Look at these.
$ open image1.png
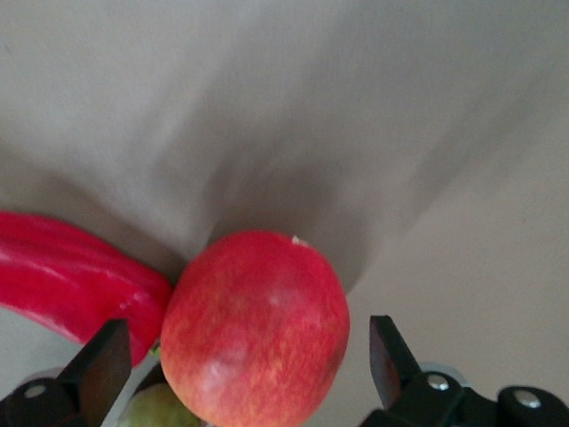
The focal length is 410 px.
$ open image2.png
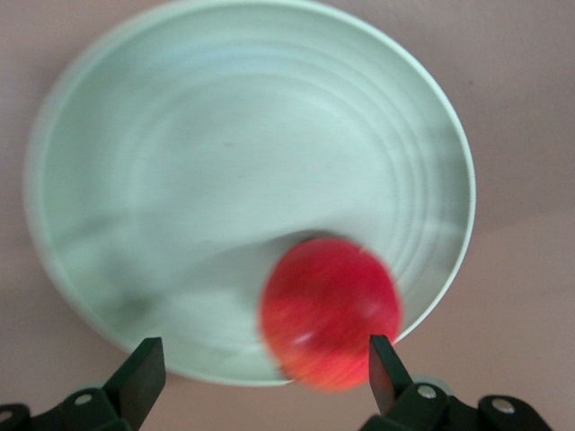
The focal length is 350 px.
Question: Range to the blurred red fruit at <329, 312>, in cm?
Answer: 16.5 cm.

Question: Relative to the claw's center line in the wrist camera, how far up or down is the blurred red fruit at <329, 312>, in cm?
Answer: Up 1.4 cm.

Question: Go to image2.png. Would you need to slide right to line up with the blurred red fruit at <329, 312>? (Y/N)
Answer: Y.

